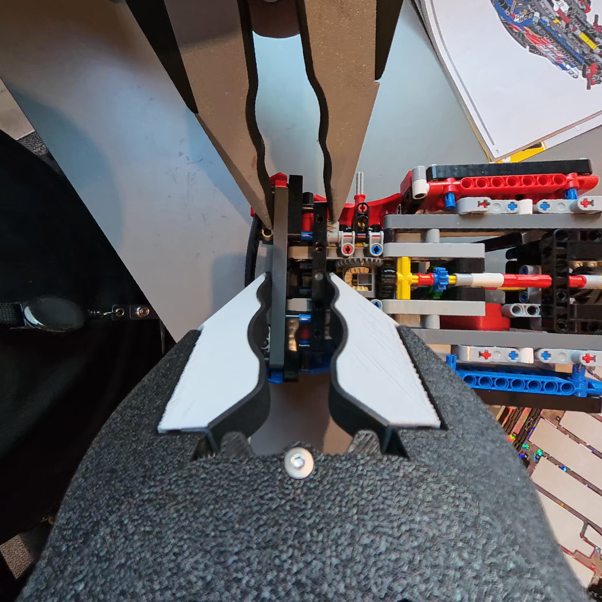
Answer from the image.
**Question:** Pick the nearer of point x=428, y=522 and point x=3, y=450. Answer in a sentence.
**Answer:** Looking at point x=428, y=522 and point x=3, y=450, what sits nearer the lens is point x=428, y=522.

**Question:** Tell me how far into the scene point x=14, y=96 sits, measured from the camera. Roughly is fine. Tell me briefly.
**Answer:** The camera is separated from point x=14, y=96 by 19 centimetres.

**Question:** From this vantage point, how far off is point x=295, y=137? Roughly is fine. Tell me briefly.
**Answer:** The camera depth at point x=295, y=137 is 21 centimetres.

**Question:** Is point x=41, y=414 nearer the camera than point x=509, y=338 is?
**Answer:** No.

